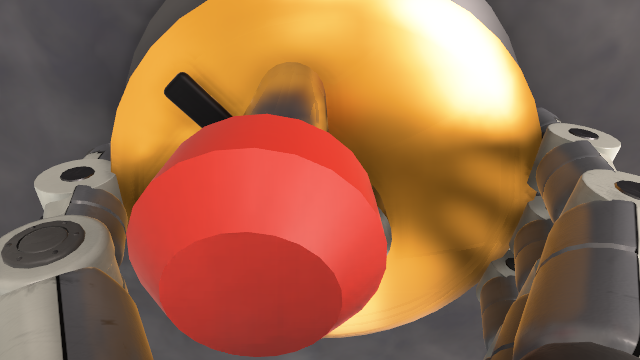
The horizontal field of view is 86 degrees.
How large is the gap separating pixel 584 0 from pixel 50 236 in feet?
0.678

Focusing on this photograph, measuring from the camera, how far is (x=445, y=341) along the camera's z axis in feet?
0.839

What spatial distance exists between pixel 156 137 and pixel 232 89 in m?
0.031

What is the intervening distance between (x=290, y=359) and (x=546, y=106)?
239 millimetres

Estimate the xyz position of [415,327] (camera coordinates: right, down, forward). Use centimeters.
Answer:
(6.9, 10.6, 24.7)

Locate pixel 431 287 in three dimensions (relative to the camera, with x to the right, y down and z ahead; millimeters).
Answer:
(49, 47, 152)

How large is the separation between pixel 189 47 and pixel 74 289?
0.071 m

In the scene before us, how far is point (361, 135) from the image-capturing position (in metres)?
0.114

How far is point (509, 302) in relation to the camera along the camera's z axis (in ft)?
0.425

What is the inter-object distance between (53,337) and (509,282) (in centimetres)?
14.7

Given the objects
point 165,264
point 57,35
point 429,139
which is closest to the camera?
point 165,264

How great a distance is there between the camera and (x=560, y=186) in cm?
9.7

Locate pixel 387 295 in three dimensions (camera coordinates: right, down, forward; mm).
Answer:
(30, 52, 154)

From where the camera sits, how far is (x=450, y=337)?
0.253 metres

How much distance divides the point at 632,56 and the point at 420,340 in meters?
0.212

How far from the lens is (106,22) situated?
0.143 meters

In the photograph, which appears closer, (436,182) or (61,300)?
(61,300)

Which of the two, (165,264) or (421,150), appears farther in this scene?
(421,150)

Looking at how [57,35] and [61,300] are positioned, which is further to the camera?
[57,35]

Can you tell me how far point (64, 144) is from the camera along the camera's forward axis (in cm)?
17.1

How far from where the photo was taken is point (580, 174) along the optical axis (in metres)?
0.094

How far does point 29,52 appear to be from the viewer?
14.9 centimetres

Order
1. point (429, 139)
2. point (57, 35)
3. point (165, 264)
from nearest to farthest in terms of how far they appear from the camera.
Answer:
point (165, 264) < point (429, 139) < point (57, 35)
